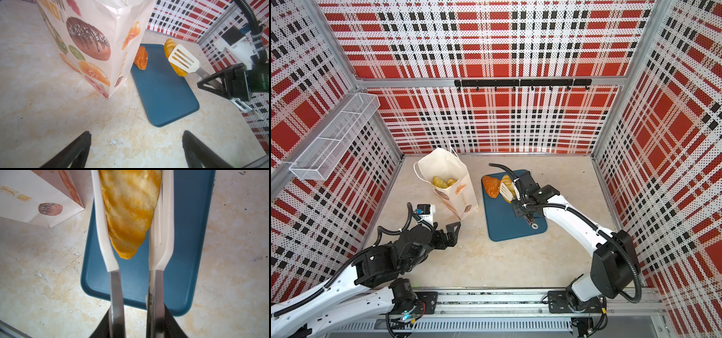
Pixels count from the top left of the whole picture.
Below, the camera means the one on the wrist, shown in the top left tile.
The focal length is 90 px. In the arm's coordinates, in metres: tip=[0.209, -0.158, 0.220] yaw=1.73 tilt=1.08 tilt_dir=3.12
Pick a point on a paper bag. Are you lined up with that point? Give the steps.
Paper bag: pixel (94, 43)
Spot straight below the gripper: (111, 145)
Error right in the picture ≈ -0.064 m
Error up in the picture ≈ 0.118 m
Picture right, in the arm's axes = (cos(yaw), sin(yaw)) = (cos(1.73), sin(1.73)) = (-0.159, 0.987)
Picture up, in the arm's axes = (-sin(yaw), cos(yaw)) = (-0.987, -0.159)
Move = error right × picture right + error up × picture up = -0.064 × (-0.159, 0.987) + 0.118 × (-0.987, -0.159) = (-0.106, -0.082) m
Goal = tip + move = (0.209, -0.158) + (-0.106, -0.082) = (0.103, -0.240) m
Length of the move = √((-0.106)² + (-0.082)²) = 0.134 m
Lined up (within 0.02 m)? 0.134 ≥ 0.02, so no
